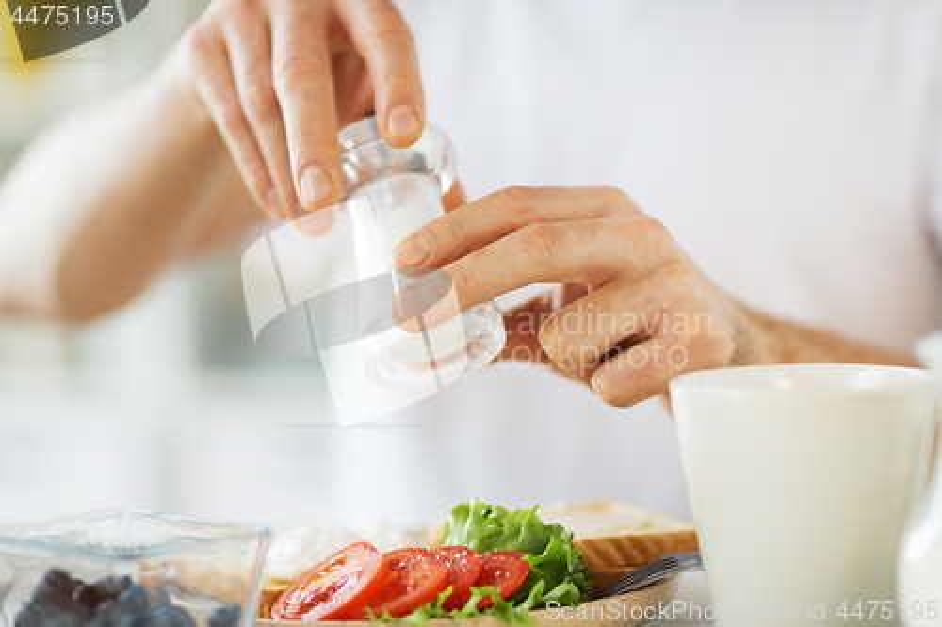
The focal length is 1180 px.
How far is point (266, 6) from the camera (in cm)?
60.0
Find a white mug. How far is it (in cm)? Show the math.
Position in the image: (803, 486)
Endpoints: (788, 624), (816, 364)
Span in pixels = sqrt((816 - 788)**2 + (624 - 364)**2) = 262 px
Real span ~ 8.3 cm
Distance from the camera = focal length * real span / span in pixels = 1180 * 8.3 / 262 = 37.4 cm
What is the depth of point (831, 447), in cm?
36.8
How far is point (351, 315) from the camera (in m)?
0.502
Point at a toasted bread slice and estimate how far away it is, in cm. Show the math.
Position in the image: (622, 533)
Endpoints: (539, 516), (698, 545)
Span in pixels = sqrt((698 - 539)**2 + (545 - 516)**2) = 162 px
Real span ~ 7.7 cm
Distance from the camera = focal length * real span / span in pixels = 1180 * 7.7 / 162 = 56.1 cm
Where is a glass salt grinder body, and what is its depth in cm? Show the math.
Position in the image: (390, 225)
Endpoints: (372, 117), (439, 368)
Span in pixels = sqrt((439 - 372)**2 + (368 - 117)**2) = 260 px
Real span ~ 11.3 cm
Distance from the camera = focal length * real span / span in pixels = 1180 * 11.3 / 260 = 51.3 cm
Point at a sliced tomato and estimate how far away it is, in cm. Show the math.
Position in the image: (334, 586)
Endpoints: (272, 616), (385, 560)
Span in pixels = sqrt((385 - 272)**2 + (616 - 560)**2) = 126 px
Real span ~ 4.7 cm
Distance from the camera = focal length * real span / span in pixels = 1180 * 4.7 / 126 = 44.0 cm
